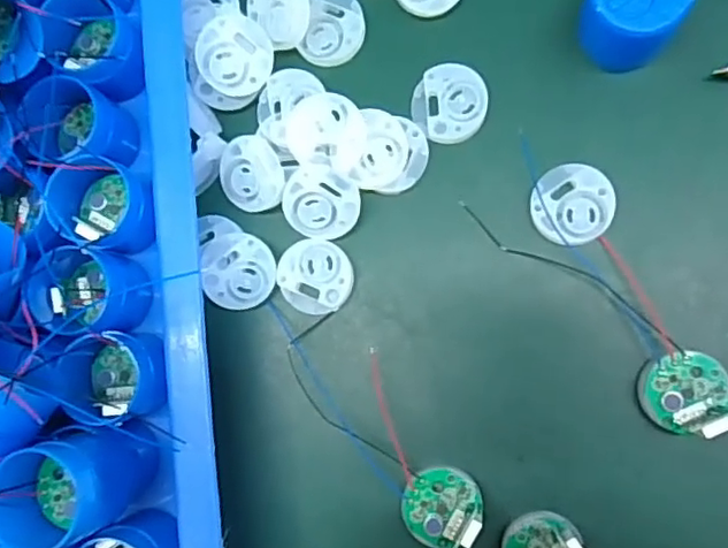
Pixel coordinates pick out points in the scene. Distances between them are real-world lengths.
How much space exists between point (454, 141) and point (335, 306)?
2.75 inches

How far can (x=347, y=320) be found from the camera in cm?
23.9

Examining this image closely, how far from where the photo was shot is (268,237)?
0.783ft

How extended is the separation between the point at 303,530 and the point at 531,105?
0.554ft

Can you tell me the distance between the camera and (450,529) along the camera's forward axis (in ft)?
0.712

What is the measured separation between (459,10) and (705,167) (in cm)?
9.8

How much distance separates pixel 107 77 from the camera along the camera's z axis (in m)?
0.238

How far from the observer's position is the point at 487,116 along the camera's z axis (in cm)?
23.6

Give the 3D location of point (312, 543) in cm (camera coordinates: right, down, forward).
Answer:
(-1.8, 9.6, 23.9)

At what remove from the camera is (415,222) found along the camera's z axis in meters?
0.236

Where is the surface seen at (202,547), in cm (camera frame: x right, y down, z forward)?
(-4.9, 8.3, 20.5)

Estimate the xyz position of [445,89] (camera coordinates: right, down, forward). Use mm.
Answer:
(28, -63, 235)

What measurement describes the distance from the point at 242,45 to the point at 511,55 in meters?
0.093

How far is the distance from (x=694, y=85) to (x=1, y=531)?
253mm

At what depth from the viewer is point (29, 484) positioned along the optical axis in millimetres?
202

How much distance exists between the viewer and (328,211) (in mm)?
234

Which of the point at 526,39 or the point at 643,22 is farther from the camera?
the point at 526,39

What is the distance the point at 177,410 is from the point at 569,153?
15.4 cm

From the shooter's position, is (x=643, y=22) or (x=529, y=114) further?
(x=529, y=114)

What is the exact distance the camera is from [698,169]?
227mm

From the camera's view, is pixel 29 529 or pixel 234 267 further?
pixel 234 267
